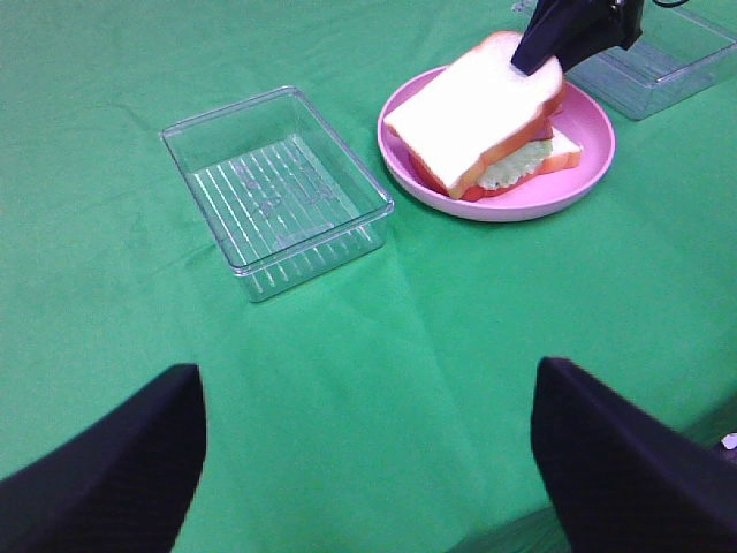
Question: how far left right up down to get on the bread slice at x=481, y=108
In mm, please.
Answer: right 101 mm and up 15 mm

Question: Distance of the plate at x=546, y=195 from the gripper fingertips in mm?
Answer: around 413 mm

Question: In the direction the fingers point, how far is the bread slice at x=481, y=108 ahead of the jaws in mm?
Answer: around 380 mm

